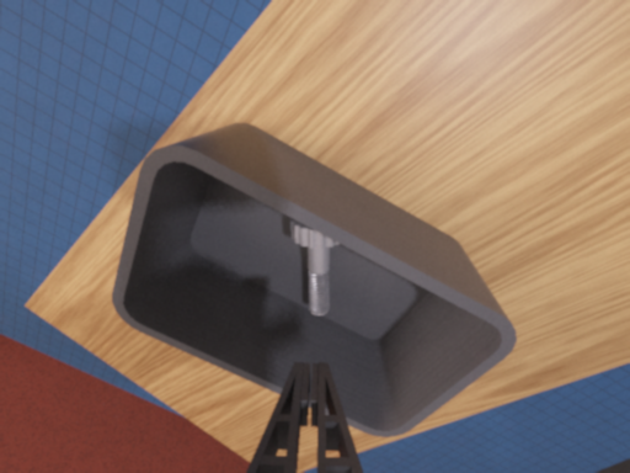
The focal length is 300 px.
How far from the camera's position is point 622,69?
0.16m

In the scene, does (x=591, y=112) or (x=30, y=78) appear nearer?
(x=591, y=112)

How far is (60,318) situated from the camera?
0.31 meters

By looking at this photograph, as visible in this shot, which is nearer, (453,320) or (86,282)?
(453,320)

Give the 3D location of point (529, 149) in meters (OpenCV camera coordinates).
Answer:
(0.135, -0.054, 0.187)

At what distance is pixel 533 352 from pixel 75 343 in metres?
0.46

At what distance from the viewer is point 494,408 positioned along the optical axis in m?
0.30

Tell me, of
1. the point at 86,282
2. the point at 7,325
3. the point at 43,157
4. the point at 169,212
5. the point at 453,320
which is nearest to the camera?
the point at 169,212

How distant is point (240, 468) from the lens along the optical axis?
54.3cm

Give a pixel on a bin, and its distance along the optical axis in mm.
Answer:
(254, 280), 256 mm

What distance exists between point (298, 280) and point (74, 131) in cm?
20.0

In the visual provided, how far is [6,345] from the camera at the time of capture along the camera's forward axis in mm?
501

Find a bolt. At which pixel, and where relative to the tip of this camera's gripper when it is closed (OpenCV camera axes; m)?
(315, 264), offset (0.002, -0.033, 0.096)

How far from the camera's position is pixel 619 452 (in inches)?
12.00

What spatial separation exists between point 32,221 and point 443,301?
13.72 inches

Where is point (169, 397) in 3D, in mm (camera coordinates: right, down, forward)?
(-174, 192, 356)

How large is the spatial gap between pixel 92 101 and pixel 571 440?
1.719ft

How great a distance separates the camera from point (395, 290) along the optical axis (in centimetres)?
24.3

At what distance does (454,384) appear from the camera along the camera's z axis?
0.17m
